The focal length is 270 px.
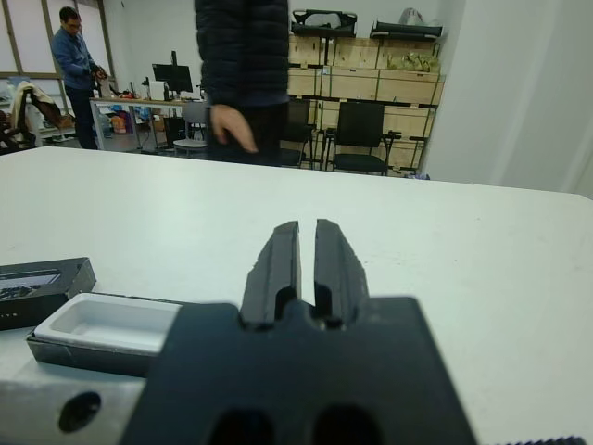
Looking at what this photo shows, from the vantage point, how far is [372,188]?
1.790ft

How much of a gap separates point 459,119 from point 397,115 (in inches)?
18.43

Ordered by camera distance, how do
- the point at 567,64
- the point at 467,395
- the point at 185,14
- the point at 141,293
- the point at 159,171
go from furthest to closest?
the point at 185,14, the point at 567,64, the point at 159,171, the point at 141,293, the point at 467,395

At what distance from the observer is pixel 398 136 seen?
2.312m

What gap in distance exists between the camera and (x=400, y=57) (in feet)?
7.588

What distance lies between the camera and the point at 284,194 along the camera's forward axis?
0.483 meters

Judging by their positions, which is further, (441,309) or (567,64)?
(567,64)

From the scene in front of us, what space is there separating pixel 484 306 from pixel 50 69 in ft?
16.541

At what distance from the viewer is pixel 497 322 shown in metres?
0.227

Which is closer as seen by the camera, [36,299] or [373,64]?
[36,299]

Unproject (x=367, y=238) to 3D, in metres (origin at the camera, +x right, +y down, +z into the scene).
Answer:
(0.078, 0.001, 0.350)

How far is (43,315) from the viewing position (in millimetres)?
194

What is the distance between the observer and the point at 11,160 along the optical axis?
1.916ft

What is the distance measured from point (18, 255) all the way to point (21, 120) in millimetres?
2426

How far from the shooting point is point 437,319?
0.744 feet

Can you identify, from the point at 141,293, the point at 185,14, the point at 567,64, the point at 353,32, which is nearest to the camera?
the point at 141,293

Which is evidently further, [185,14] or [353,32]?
[185,14]

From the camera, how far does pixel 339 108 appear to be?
239.6cm

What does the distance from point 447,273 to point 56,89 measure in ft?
16.378

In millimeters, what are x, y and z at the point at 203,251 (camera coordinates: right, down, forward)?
(-111, 15, 298)

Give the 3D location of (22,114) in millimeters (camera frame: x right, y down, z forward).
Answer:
(-1949, -850, 1815)

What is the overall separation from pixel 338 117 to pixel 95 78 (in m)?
2.387

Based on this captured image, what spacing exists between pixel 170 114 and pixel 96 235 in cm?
328.6
